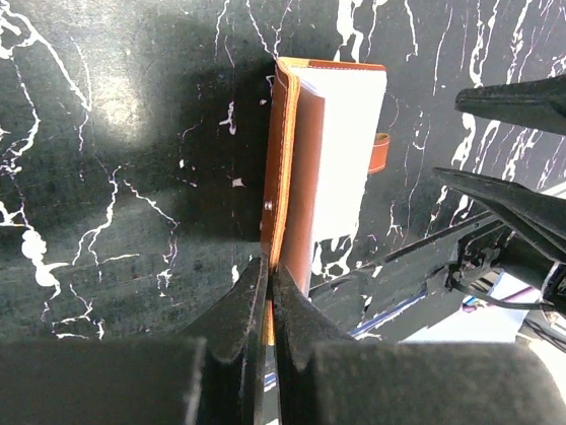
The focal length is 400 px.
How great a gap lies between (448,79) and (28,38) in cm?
25.2

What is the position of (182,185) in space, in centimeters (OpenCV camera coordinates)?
(-4.8, -1.3, 18.9)

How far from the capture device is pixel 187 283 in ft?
0.71

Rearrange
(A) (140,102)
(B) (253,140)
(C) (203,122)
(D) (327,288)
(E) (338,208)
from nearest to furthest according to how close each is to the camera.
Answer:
(A) (140,102), (C) (203,122), (B) (253,140), (E) (338,208), (D) (327,288)

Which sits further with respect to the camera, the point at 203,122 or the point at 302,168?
the point at 203,122

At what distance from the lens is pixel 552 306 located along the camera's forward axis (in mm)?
402

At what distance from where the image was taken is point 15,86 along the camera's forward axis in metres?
0.13

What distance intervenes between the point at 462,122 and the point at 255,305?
276mm

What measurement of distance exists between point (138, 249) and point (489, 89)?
7.20 inches

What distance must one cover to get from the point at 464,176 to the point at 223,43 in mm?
127

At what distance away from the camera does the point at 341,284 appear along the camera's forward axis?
311 millimetres

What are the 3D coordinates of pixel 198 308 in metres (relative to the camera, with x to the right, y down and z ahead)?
(-0.049, 0.056, 0.229)

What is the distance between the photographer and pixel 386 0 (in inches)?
8.52

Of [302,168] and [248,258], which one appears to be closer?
[302,168]

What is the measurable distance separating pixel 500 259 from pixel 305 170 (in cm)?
39.8

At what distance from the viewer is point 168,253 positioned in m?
0.20

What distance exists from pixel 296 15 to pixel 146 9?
72 mm

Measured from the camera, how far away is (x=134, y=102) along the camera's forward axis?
0.524ft

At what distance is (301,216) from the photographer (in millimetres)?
153

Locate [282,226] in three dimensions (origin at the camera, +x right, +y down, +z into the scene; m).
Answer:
(0.000, 0.005, 0.143)

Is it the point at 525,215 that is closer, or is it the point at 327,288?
the point at 525,215

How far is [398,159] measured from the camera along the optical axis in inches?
11.14

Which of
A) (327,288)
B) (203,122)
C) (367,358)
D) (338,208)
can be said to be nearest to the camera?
(367,358)
